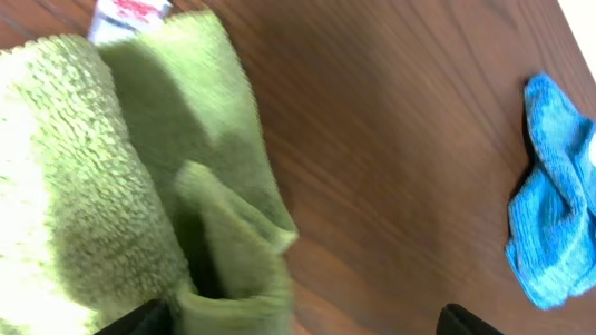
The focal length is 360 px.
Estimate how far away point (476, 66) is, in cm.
27.0
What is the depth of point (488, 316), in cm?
31.7
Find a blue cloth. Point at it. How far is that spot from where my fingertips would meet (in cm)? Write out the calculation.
Where the fingertips would meet: at (300, 331), depth ≈ 9.5 cm
Blue cloth: at (563, 206), depth ≈ 29.2 cm
Forward = object depth - fingertip depth = 29.2 - 9.5 = 19.7 cm
Right of the fingertips ≈ 21.4 cm
Down from the fingertips ≈ -2.8 cm
Total distance = √(forward² + right² + down²) = √(19.7² + 21.4² + (-2.8)²) = 29.2 cm
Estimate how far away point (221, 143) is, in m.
0.163
